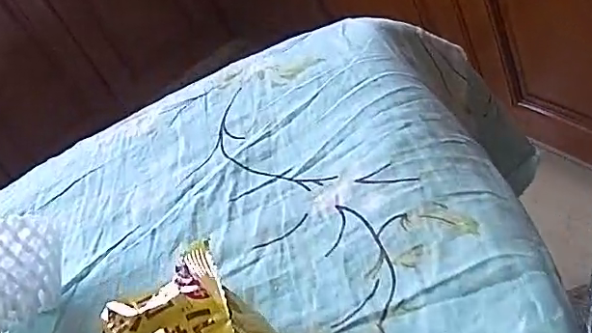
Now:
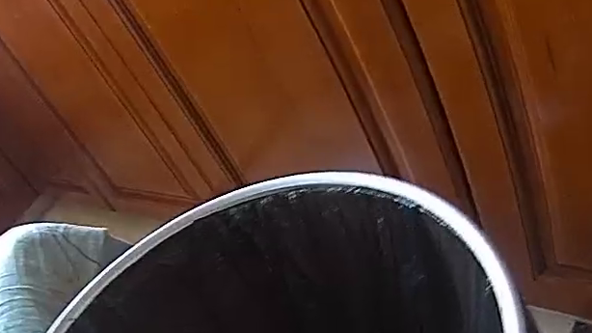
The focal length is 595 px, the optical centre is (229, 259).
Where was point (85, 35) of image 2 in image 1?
out of view
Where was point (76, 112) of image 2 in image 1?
out of view
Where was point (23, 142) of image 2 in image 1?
out of view
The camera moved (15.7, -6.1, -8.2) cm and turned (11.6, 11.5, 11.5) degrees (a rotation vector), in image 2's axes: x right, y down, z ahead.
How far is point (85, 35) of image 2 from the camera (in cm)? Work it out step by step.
Same point in image 1: out of view, so can't triangulate
Estimated depth ≈ 79.3 cm
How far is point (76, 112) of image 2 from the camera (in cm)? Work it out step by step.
Same point in image 1: out of view, so can't triangulate
Estimated depth ≈ 102.8 cm
